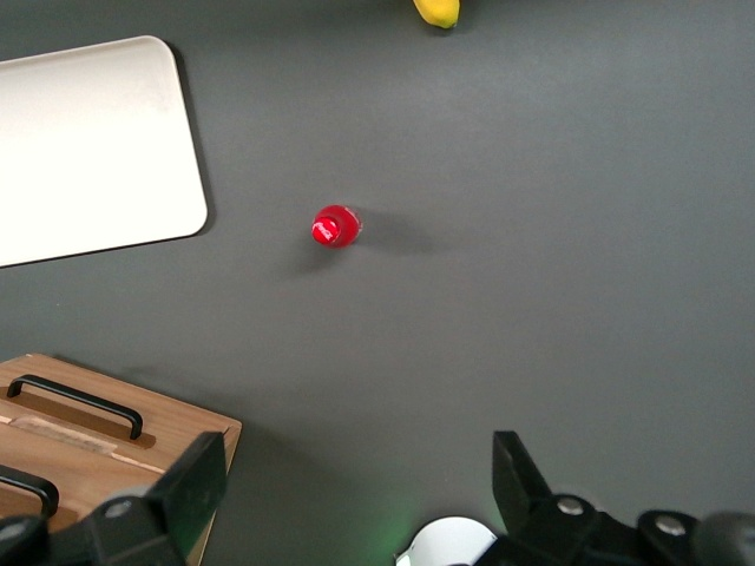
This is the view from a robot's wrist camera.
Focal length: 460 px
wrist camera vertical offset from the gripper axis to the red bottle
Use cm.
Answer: 7.3 centimeters up.
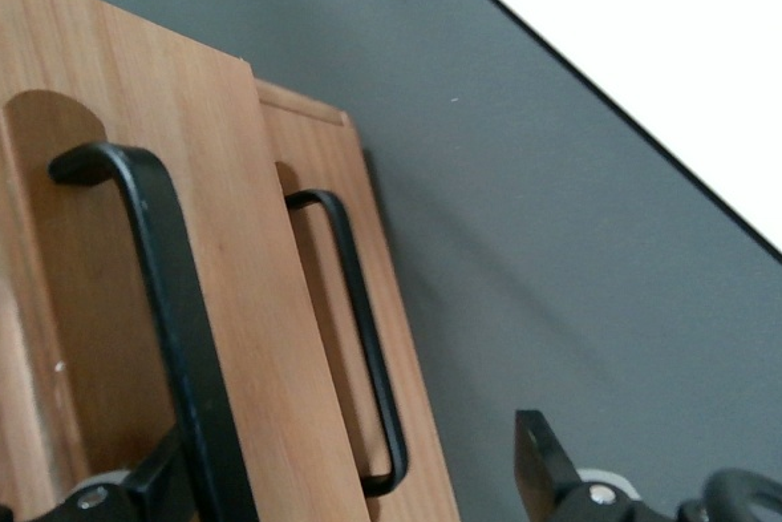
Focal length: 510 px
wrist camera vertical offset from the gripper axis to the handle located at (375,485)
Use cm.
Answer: 9.5 centimeters down.
